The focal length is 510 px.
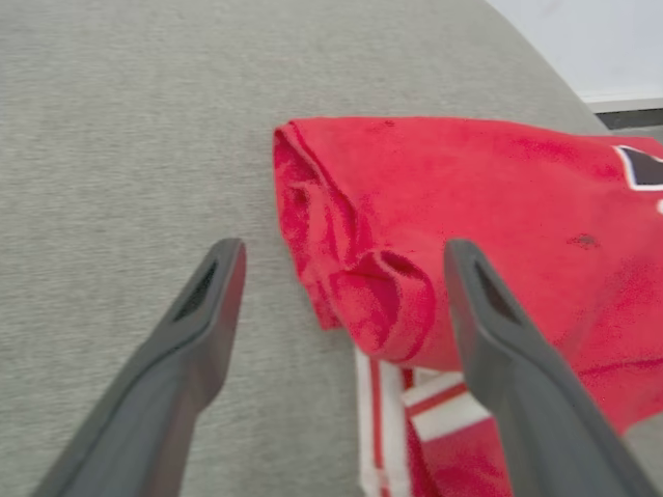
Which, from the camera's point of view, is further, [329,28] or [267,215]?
[329,28]

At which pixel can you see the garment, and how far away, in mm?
(546, 240), 175 mm

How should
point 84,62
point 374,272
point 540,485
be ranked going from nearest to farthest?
1. point 540,485
2. point 374,272
3. point 84,62

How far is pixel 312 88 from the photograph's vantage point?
274mm

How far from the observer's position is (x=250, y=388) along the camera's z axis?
0.17m

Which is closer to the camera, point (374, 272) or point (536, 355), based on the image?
point (536, 355)

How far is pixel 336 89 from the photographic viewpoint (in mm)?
276

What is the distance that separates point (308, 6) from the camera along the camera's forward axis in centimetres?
34.1

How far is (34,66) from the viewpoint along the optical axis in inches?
10.22

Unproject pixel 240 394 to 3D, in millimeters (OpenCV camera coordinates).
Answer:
(-30, 48, 171)

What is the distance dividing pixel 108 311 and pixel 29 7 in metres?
0.23

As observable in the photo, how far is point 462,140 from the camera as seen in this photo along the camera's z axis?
20.8 cm

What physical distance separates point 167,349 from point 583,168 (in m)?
0.19

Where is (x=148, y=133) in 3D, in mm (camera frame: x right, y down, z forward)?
(-84, -54, 235)

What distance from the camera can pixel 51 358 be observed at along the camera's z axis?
0.552ft

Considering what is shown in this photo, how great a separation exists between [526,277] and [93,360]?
14.4cm

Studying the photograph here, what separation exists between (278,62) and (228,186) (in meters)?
0.10

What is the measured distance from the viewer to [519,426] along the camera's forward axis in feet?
0.24
